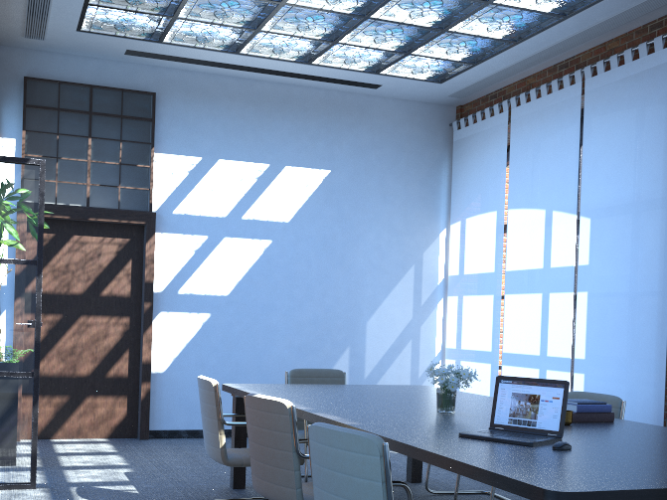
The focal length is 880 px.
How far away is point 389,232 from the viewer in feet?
34.5

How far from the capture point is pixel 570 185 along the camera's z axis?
8.51 m

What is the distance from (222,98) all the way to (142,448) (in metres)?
3.91

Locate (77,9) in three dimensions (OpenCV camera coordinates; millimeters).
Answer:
(-2259, -2104, 7995)

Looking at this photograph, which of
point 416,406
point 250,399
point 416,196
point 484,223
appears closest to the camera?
point 250,399

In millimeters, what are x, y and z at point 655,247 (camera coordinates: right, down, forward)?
(2660, -21, 7325)

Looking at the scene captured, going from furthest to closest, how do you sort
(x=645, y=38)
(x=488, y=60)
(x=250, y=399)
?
(x=488, y=60)
(x=645, y=38)
(x=250, y=399)

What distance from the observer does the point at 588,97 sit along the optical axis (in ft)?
27.4

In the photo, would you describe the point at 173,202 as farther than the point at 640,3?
Yes

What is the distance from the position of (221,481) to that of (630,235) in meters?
4.05

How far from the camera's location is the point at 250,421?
15.5 ft

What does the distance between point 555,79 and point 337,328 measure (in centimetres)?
359

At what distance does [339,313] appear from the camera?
1023 cm

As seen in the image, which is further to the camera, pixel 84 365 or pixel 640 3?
pixel 84 365

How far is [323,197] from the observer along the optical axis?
10.3 m

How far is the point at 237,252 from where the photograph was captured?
9.85m

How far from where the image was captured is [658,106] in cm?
745

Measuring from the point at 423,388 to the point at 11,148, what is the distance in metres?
4.94

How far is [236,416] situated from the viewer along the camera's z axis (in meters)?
6.75

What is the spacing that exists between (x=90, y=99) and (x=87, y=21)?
115 cm

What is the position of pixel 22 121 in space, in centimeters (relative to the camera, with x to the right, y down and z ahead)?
(-317, -130, 914)

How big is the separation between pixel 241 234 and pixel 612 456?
6.76m

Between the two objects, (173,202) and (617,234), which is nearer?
(617,234)
